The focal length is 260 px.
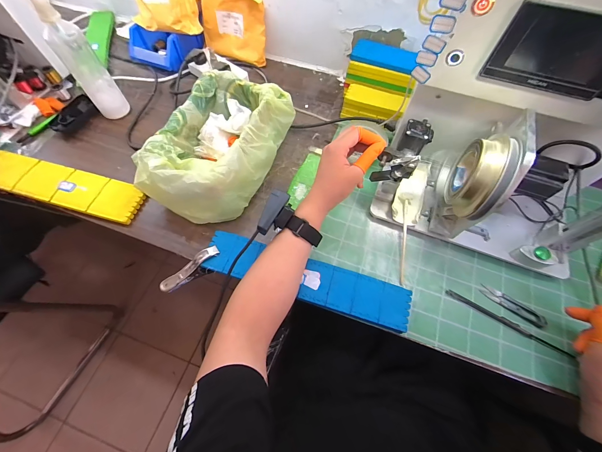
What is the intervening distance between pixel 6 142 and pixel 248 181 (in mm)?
558

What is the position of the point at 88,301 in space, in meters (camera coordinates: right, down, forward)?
(-1.002, 0.355, 1.247)

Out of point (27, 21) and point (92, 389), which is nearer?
point (27, 21)

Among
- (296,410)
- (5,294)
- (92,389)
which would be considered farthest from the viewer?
(92,389)

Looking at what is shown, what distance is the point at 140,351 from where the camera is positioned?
1.029m

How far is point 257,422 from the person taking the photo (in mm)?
263

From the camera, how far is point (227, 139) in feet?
1.722

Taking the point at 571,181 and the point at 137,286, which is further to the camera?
the point at 137,286

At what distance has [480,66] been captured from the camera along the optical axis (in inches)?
13.92

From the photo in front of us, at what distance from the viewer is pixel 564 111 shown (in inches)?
14.27

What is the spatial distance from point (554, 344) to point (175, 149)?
2.230ft

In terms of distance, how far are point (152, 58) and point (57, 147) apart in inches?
12.00

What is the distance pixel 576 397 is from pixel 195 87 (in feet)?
2.562

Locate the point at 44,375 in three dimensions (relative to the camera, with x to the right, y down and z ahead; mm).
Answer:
(-1004, 587, 1034)

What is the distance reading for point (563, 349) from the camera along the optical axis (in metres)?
0.399

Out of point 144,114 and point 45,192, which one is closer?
point 45,192

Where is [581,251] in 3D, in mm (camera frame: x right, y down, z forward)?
(465, 43, 437)

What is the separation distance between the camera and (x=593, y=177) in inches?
18.82

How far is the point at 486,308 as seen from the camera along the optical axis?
425mm

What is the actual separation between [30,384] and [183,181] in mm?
1221

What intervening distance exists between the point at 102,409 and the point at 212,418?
3.463 feet

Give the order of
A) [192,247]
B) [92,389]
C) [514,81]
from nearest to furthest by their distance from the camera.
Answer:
1. [514,81]
2. [192,247]
3. [92,389]

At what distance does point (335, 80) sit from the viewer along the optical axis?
693 mm
